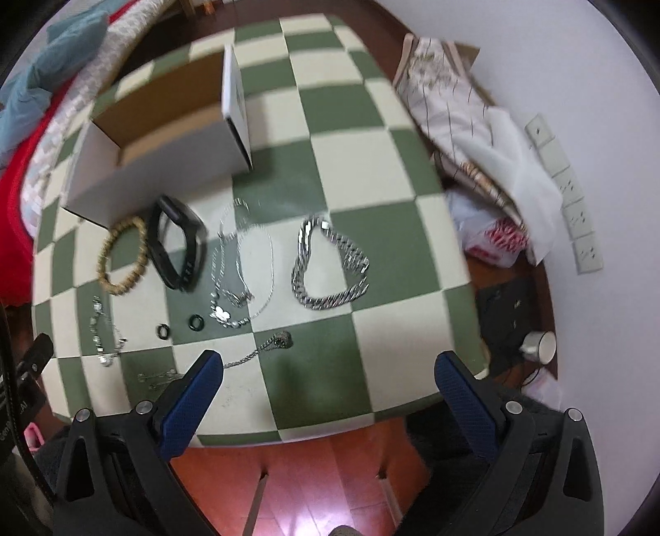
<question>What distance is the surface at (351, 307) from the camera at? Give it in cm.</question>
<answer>The depth is 18.9cm.</answer>
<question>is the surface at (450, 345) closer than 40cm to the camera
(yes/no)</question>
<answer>Yes.</answer>
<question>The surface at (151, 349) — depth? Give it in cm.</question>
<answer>Roughly 18.0cm.</answer>
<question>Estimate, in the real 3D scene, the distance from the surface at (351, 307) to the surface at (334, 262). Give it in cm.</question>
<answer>About 3.7cm, straight-line.</answer>
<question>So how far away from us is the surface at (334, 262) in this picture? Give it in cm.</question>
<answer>It's about 19.3cm away.</answer>
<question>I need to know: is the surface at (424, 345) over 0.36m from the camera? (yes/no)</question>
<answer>No.</answer>
